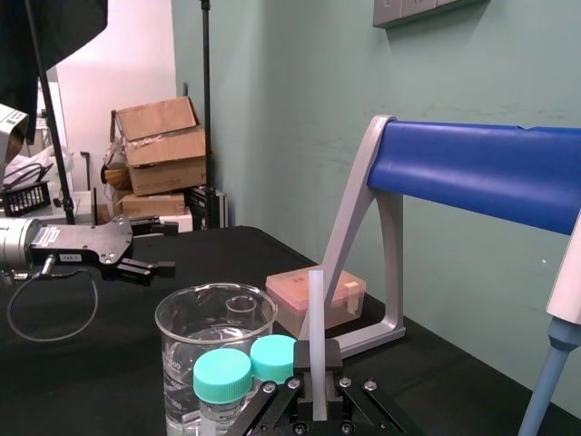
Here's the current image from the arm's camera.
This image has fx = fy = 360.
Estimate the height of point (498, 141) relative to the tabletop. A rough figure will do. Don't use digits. twenty-six centimetres
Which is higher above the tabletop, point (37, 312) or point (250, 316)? point (250, 316)
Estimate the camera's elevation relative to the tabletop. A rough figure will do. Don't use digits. twenty-seven centimetres
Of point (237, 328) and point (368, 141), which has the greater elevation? point (368, 141)
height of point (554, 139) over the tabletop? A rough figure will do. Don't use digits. twenty-six centimetres
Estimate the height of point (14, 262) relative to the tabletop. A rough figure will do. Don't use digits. eleven centimetres
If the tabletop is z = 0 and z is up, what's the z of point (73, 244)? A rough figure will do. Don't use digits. thirteen centimetres
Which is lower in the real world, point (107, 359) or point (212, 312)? point (107, 359)
